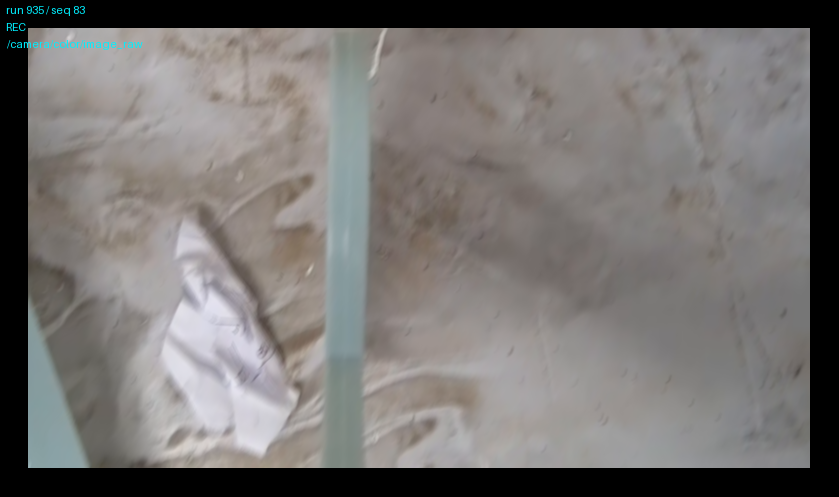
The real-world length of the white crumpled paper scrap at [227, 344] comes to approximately 0.072 m.
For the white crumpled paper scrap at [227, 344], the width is 0.040 m.
